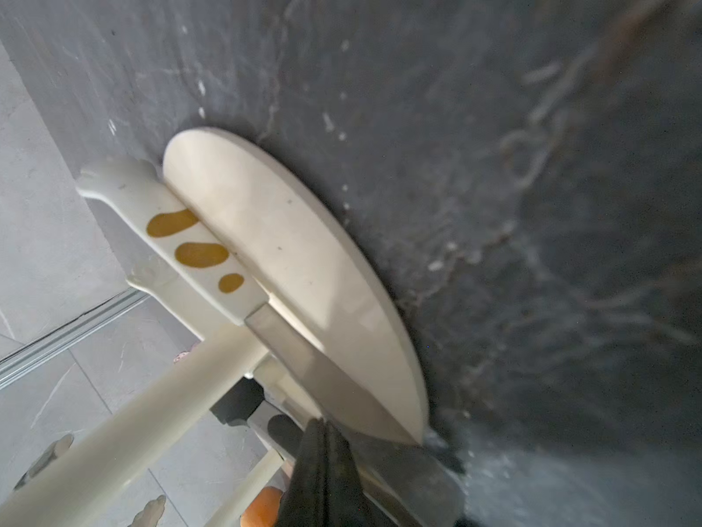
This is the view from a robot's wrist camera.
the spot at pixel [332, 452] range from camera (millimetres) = 76
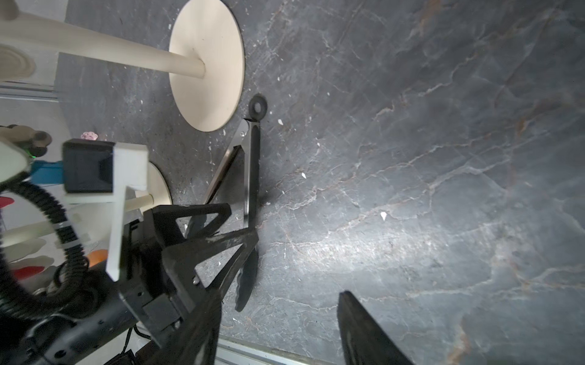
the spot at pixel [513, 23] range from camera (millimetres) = 117
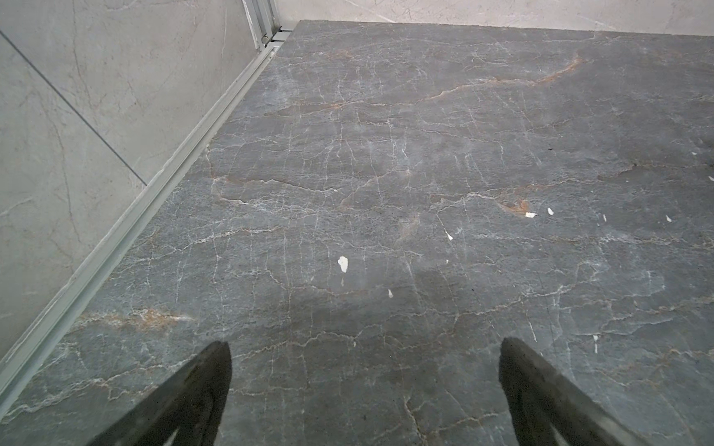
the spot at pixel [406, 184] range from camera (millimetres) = 205
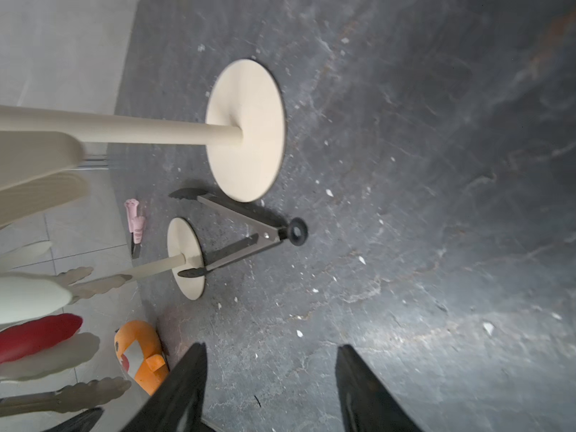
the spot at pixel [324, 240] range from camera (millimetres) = 217
